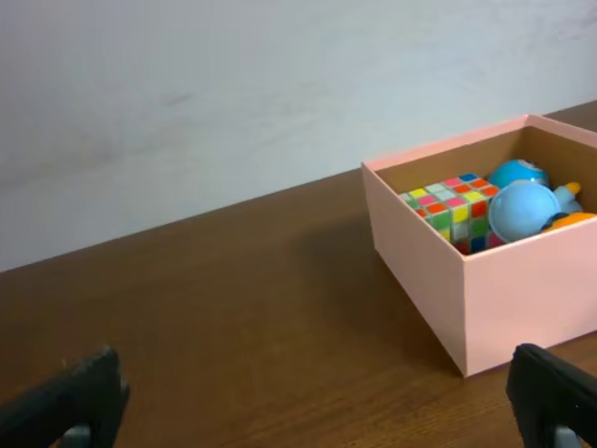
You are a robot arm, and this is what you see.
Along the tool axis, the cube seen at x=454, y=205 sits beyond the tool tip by 27.0 centimeters.
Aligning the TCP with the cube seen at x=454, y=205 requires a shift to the right.
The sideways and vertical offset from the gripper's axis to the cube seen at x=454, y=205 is 12.3 centimeters right and 7.5 centimeters down.
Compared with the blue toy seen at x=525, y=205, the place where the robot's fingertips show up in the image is lower.
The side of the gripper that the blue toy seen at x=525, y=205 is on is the right.
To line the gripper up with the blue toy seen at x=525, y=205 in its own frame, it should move 16.7 centimeters right and 5.8 centimeters down.
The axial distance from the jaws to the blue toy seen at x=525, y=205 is 22.9 centimeters.
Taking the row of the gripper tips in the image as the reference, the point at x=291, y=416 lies below it.
